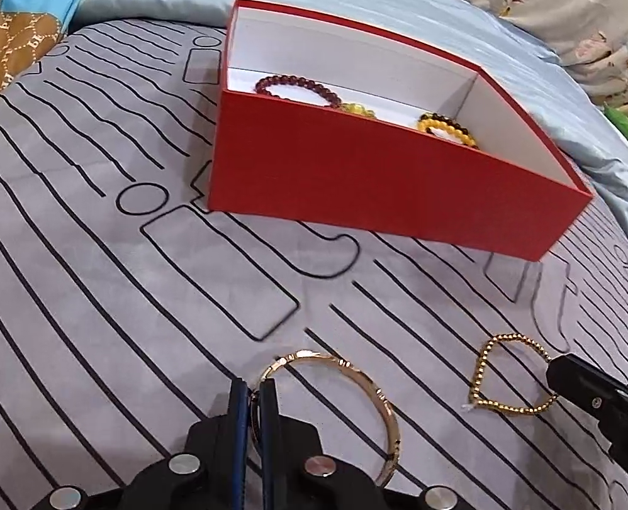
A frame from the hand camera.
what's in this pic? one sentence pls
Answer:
A black gripper holds a gold bangle over a striped bed cover, with a gold beaded bracelet lying nearby and an open red box with more bracelets inside.
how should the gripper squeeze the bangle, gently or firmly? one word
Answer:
Gently
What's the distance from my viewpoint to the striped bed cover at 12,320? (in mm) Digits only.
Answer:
117
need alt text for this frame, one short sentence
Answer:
Robot gripper handling jewelry beside an open box on a bed.
